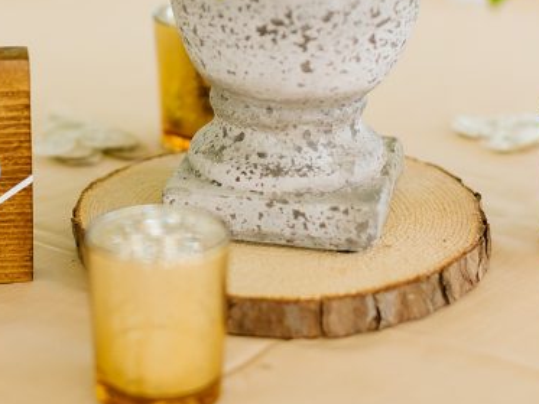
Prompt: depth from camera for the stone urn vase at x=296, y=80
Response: 44.3 inches from the camera.

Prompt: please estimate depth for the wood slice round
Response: About 43.9 inches.

